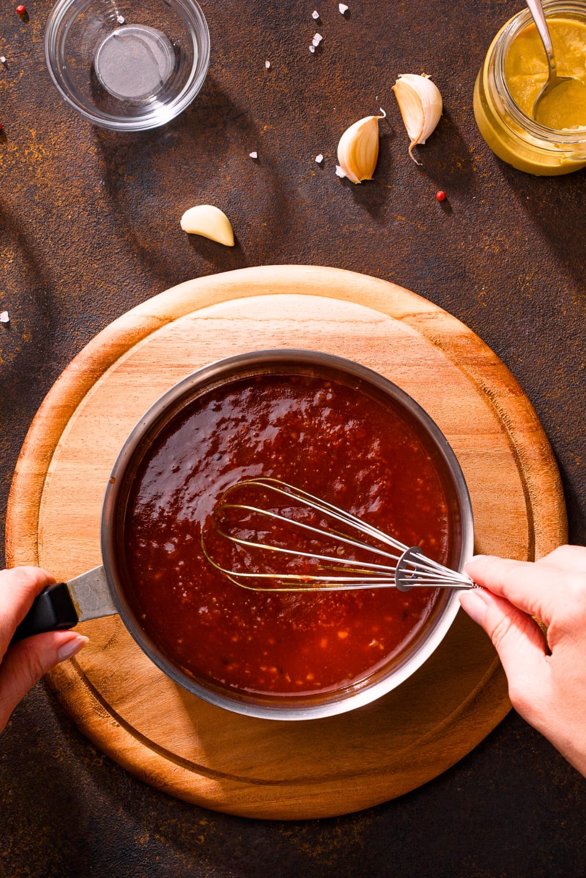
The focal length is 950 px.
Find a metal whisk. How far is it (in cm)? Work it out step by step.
Pixel: (323, 566)
Endpoints: (214, 521), (475, 587)
Span in pixels = √((475 − 214)² + (587 − 521)²) = 269 px
Physical span ≈ 11.0 cm
Distance = focal length × physical span ÷ span in pixels = 950 × 11.0 ÷ 269 = 38.8 cm
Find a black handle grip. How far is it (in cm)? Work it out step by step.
Pixel: (48, 613)
Endpoints: (10, 642), (70, 596)
Span in pixels = √((70 − 10)² + (642 − 596)²) = 76 px
Physical span ≈ 3.0 cm
Distance = focal length × physical span ÷ span in pixels = 950 × 3.0 ÷ 76 = 37.5 cm
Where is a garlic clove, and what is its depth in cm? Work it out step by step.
Pixel: (418, 106)
Endpoints: (415, 73), (420, 163)
Span in pixels = √((420 − 415)² + (163 − 73)²) = 90 px
Physical span ≈ 4.5 cm
Distance = focal length × physical span ÷ span in pixels = 950 × 4.5 ÷ 90 = 47.5 cm
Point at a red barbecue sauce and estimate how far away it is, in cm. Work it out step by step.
Pixel: (303, 458)
Endpoints: (198, 677), (358, 390)
Span in pixels = √((358 − 198)² + (677 − 390)²) = 329 px
Physical span ≈ 13.8 cm
Distance = focal length × physical span ÷ span in pixels = 950 × 13.8 ÷ 329 = 39.8 cm
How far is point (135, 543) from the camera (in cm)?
40.4
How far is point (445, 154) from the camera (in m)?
0.480
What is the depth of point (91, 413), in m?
0.433
